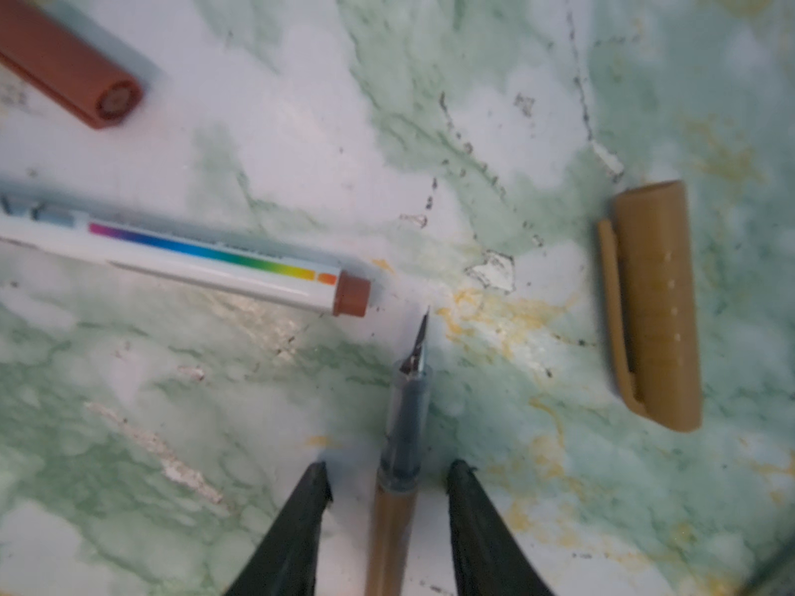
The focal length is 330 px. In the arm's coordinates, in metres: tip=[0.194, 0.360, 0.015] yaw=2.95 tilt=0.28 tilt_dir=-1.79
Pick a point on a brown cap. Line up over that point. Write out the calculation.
Brown cap: at (51, 67)
Spot straight below the gripper: (381, 479)
Gap right in the picture ≈ -0.066 m
Gap up in the picture ≈ 0.096 m
Picture right, in the arm's axes = (cos(yaw), sin(yaw)) = (cos(2.95), sin(2.95)) = (-0.982, 0.190)
Picture up, in the arm's axes = (-sin(yaw), cos(yaw)) = (-0.190, -0.982)
Move = gap right * picture right + gap up * picture up = -0.066 * (-0.982, 0.190) + 0.096 * (-0.190, -0.982) = (0.047, -0.107) m
Goal = tip + move = (0.194, 0.360) + (0.047, -0.107) = (0.241, 0.253) m
Distance to move = sqrt(0.047^2 + (-0.107)^2) = 0.117 m
Already lined up (within 0.02 m)? 0.117 >= 0.02, so no
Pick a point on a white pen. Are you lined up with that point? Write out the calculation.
White pen: at (140, 247)
Spot straight below the gripper: (381, 479)
Gap right in the picture ≈ -0.053 m
Gap up in the picture ≈ 0.062 m
Picture right, in the arm's axes = (cos(yaw), sin(yaw)) = (cos(2.95), sin(2.95)) = (-0.982, 0.190)
Picture up, in the arm's axes = (-sin(yaw), cos(yaw)) = (-0.190, -0.982)
Move = gap right * picture right + gap up * picture up = -0.053 * (-0.982, 0.190) + 0.062 * (-0.190, -0.982) = (0.040, -0.071) m
Goal = tip + move = (0.194, 0.360) + (0.040, -0.071) = (0.234, 0.289) m
Distance to move = sqrt(0.040^2 + (-0.071)^2) = 0.081 m
Lined up (within 0.02 m)? 0.081 >= 0.02, so no
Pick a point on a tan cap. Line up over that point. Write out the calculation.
Tan cap: at (653, 304)
Spot straight below the gripper: (381, 479)
Gap right in the picture ≈ 0.062 m
Gap up in the picture ≈ 0.050 m
Picture right, in the arm's axes = (cos(yaw), sin(yaw)) = (cos(2.95), sin(2.95)) = (-0.982, 0.190)
Picture up, in the arm's axes = (-sin(yaw), cos(yaw)) = (-0.190, -0.982)
Move = gap right * picture right + gap up * picture up = 0.062 * (-0.982, 0.190) + 0.050 * (-0.190, -0.982) = (-0.070, -0.037) m
Goal = tip + move = (0.194, 0.360) + (-0.070, -0.037) = (0.124, 0.323) m
Distance to move = sqrt((-0.070)^2 + (-0.037)^2) = 0.079 m
Already lined up (within 0.02 m)? 0.079 >= 0.02, so no
